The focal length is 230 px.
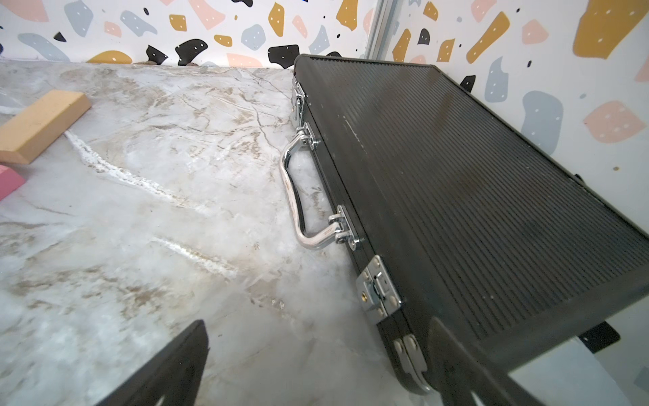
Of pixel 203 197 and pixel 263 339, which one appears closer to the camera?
pixel 263 339

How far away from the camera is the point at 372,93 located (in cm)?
22.4

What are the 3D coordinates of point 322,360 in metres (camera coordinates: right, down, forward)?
(0.002, 0.091, 0.140)

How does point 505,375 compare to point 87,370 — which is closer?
point 505,375

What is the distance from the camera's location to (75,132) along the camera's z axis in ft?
0.722

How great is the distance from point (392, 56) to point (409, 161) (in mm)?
328

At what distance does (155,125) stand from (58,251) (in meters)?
0.141

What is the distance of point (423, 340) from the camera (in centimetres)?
10.7

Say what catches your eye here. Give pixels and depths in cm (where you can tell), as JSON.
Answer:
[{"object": "chrome handle", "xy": [294, 197], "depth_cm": 20.5}, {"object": "pink block", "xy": [9, 181]}, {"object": "wood block", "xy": [42, 123]}]

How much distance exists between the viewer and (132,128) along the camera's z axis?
236 millimetres

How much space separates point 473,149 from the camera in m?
0.195

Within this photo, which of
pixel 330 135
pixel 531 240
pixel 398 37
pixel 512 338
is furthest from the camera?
pixel 398 37

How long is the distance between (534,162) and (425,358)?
0.198 metres

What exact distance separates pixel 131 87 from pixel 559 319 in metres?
0.429

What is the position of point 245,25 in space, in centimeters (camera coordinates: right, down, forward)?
(-11.6, -25.5, 35.5)

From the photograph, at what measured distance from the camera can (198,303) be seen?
14.8 cm

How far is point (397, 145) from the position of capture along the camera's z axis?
0.175 m

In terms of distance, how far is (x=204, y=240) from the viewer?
0.572 feet
